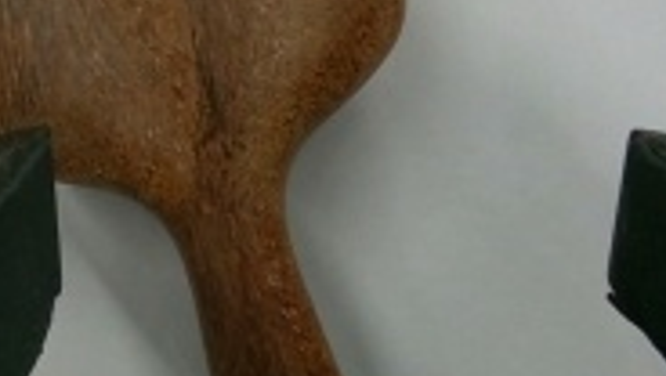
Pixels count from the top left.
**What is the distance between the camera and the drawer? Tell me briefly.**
I can't find the drawer in this picture.

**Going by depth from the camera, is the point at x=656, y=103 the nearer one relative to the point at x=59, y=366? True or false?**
false

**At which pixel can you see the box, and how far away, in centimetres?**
I don't see the box anywhere in the frame.

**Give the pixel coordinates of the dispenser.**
I can't spot any dispenser.

